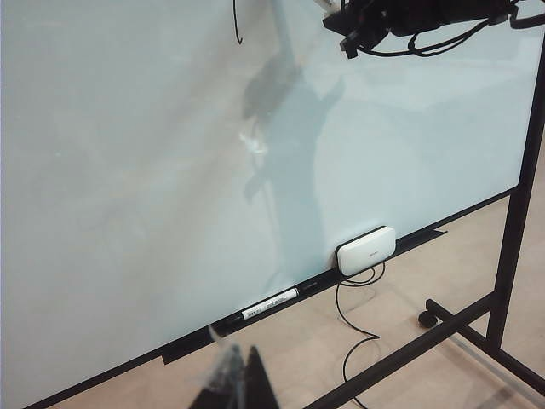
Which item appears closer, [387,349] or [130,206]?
[130,206]

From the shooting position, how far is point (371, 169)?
69.2 cm

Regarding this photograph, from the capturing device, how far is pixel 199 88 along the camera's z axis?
19.71 inches

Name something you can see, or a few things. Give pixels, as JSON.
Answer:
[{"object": "black cable", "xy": [352, 324]}]

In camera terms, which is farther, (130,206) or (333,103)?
(333,103)

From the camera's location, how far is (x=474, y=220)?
79.01 inches

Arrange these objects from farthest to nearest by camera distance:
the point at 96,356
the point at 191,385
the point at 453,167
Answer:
the point at 191,385 > the point at 453,167 > the point at 96,356

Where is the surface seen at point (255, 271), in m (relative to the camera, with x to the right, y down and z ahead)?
(-0.041, 0.111, 0.652)

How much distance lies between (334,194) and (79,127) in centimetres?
40.1

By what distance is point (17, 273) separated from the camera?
479mm

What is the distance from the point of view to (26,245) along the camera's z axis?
1.549 ft

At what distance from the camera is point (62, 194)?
47.1 cm

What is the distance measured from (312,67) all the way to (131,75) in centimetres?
25.0

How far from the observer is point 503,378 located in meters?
1.22

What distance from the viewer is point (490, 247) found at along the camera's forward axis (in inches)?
70.55

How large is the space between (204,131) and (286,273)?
0.30 metres

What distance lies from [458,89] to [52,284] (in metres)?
0.73

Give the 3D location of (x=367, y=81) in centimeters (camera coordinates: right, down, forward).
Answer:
(14.0, -19.8, 61.9)
